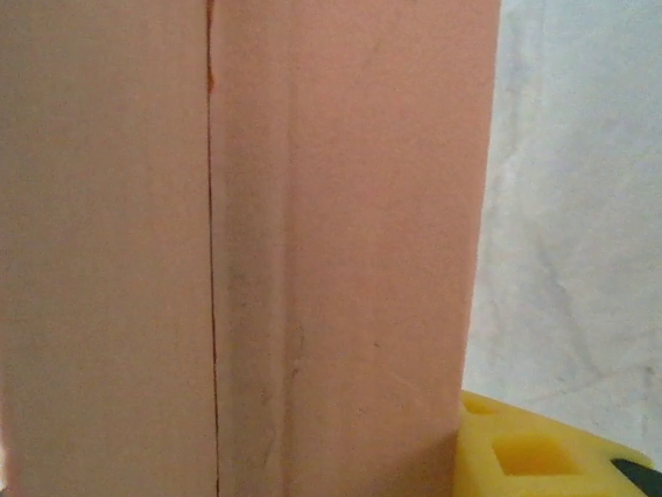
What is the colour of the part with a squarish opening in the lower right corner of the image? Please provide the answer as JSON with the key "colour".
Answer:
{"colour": "yellow"}
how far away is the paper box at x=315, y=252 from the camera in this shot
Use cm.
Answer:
Roughly 6.0 cm from the viewpoint.
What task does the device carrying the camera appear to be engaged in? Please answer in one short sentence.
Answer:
It appears to be approaching or handling a cardboard object.
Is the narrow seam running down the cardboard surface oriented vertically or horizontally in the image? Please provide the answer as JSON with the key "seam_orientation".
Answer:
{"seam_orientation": "vertical"}
